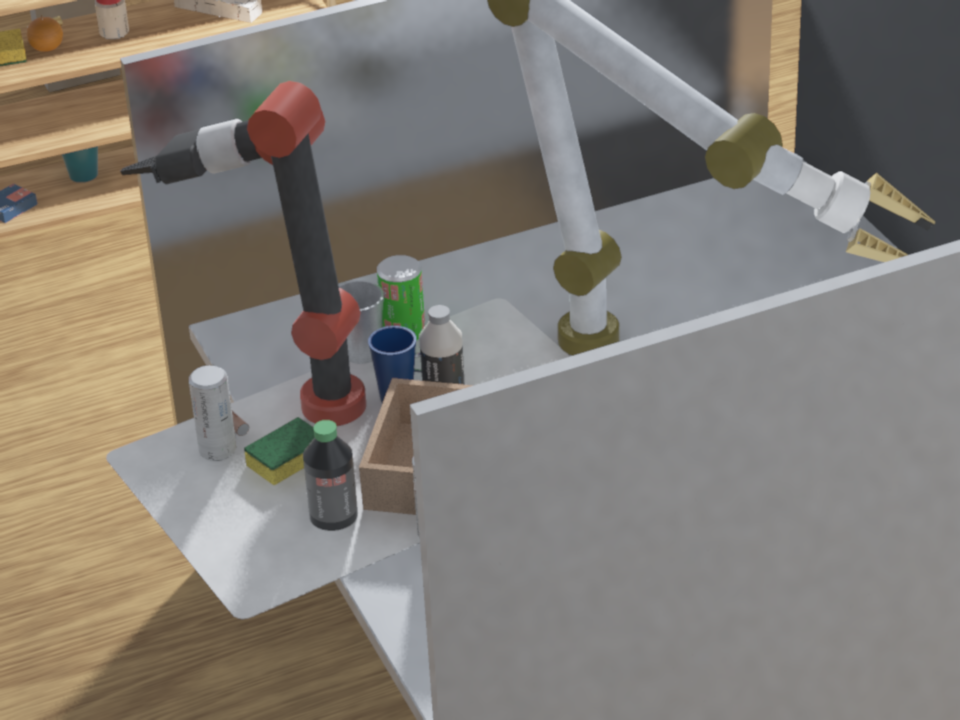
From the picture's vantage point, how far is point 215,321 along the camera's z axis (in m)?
3.634

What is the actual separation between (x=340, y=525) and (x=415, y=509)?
10.4 cm

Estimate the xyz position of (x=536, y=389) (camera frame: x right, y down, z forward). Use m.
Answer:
(0.062, 0.032, 2.612)

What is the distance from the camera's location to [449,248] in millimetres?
3928

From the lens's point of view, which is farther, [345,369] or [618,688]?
[345,369]

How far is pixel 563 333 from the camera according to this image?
3514mm

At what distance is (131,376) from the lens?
4.560 metres

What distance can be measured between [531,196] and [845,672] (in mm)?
1142

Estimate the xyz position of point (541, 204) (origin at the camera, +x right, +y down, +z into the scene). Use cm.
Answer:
(10.2, -25.8, 395.7)

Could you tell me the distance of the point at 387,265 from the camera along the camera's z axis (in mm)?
3517

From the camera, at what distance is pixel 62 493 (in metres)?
4.287

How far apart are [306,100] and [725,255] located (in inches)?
33.42

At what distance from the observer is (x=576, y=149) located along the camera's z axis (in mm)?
3364

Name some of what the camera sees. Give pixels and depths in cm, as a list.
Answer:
- bottle (441,348): 338.3 cm
- can (212,413): 330.5 cm

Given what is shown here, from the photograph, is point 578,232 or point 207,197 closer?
point 578,232

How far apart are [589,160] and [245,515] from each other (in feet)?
3.304

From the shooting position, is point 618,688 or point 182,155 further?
point 182,155

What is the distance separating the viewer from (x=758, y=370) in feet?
8.979
